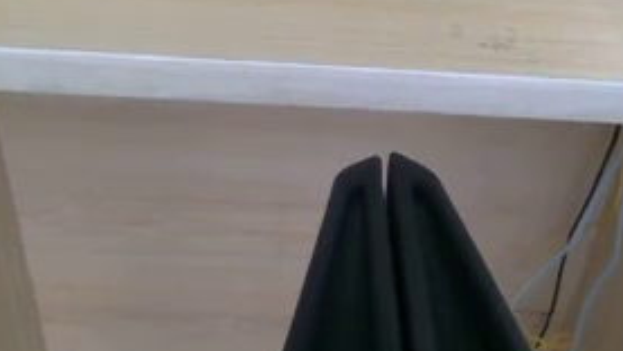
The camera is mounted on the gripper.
Question: Does the camera see the spot at (140, 221) from a shorter distance than the spot at (201, 30)?
Answer: no

Question: What is the true 3D distance from the spot at (111, 262) to the spot at (453, 23), in millimeters? Number only.
Answer: 709

Question: Which is at a greater distance from the camera, the spot at (3, 30) or the spot at (111, 262)?
Answer: spot at (111, 262)

Question: how far the spot at (201, 30) from the spot at (3, 30)
Give it in millimeters. Number only.
Answer: 78

Question: From where this photo was taken, how far away is the spot at (453, 23), in millimeters? Number only.
Answer: 330

Question: I'm trying to figure out if the spot at (428, 34) or the spot at (612, 313) is closer to the camera. Which?
Answer: spot at (428, 34)

Question: How far do you reckon the spot at (140, 221) is from the spot at (428, 34), in millimeters? Number only.
Answer: 647

